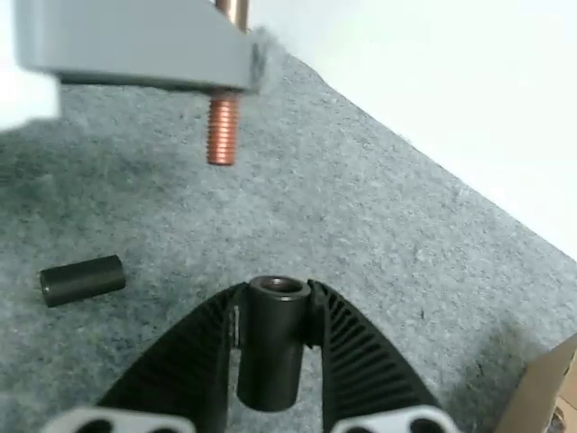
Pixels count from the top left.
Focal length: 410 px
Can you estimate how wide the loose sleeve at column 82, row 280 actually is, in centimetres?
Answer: Around 1.7 cm.
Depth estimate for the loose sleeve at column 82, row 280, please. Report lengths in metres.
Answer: Around 0.187 m.
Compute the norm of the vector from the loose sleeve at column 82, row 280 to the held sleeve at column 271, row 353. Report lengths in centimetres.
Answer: Around 11.6 cm.
